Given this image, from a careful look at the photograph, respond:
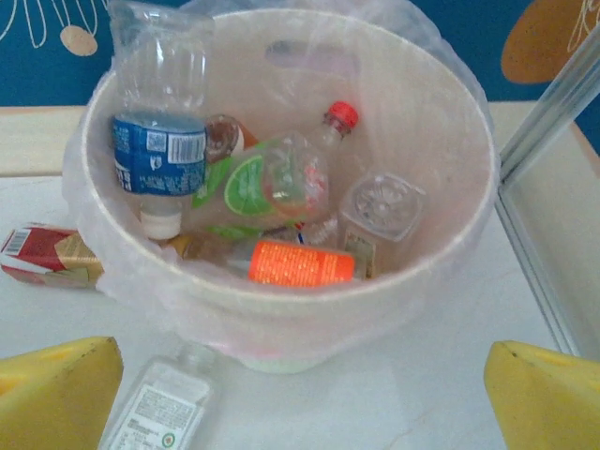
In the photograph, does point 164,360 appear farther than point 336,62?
Yes

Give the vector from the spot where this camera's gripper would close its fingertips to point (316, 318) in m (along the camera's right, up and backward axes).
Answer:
(0.008, -0.013, -0.090)

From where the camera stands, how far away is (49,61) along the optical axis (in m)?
0.415

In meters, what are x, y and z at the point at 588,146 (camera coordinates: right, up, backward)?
(0.397, 0.107, -0.498)

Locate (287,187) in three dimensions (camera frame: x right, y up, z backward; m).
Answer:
(-0.007, 0.026, -0.255)

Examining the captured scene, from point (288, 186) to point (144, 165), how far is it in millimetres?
95

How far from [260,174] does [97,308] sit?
1.107 feet

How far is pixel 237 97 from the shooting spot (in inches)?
12.91

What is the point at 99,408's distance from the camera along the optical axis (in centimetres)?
8.6

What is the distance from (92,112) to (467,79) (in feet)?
0.842

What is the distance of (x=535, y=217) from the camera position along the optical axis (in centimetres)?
59.5

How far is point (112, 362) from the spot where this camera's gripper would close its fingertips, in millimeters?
48

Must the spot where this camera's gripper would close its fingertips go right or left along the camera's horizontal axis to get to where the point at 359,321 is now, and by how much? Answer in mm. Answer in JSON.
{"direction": "right", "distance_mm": 31}

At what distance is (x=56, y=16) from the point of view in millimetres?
376

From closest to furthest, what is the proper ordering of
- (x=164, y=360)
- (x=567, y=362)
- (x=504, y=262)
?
(x=567, y=362) < (x=164, y=360) < (x=504, y=262)

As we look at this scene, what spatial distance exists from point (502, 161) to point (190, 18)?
57.5 cm

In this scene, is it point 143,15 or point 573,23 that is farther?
point 573,23

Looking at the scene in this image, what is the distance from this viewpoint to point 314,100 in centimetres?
34.9

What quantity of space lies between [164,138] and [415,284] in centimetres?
17.5

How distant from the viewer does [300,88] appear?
34.0cm

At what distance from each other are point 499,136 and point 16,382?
673 mm

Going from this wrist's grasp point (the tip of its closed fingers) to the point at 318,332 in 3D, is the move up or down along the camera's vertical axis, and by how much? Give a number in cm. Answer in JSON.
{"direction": "down", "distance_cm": 2.4}

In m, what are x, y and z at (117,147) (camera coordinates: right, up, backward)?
(-0.118, 0.051, -0.240)

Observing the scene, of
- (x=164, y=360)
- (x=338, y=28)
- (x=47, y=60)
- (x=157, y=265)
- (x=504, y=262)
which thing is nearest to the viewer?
(x=157, y=265)

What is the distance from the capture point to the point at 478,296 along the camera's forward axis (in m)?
0.506

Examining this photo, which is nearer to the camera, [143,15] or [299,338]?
[299,338]

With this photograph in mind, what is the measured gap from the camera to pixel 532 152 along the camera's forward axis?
0.584m
